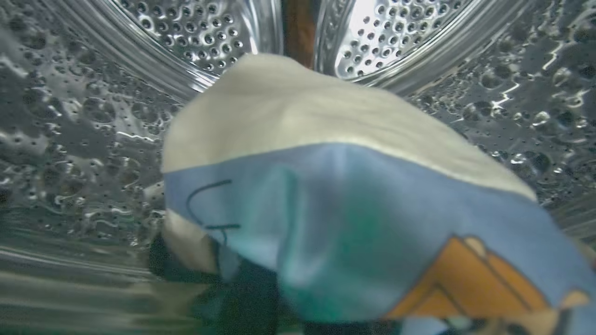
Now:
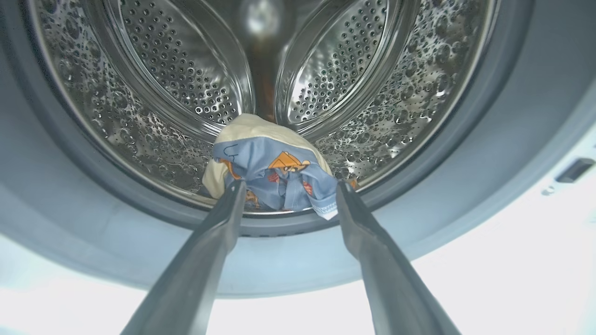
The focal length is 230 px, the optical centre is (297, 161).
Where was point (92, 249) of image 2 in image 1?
out of view
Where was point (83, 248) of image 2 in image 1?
out of view
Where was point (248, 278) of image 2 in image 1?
out of view
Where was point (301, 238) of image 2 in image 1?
out of view
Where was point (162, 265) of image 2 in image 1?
out of view
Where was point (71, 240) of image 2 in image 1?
out of view
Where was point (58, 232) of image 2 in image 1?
out of view
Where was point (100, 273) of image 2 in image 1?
out of view
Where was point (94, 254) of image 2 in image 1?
out of view
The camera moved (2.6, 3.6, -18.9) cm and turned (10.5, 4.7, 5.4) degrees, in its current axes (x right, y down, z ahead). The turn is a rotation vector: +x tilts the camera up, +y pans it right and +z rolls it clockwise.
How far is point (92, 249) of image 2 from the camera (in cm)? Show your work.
Same point in image 1: out of view, so can't triangulate
Estimated depth ~ 15.5 cm
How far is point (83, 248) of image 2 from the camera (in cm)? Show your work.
Same point in image 1: out of view, so can't triangulate
Estimated depth ~ 14.8 cm
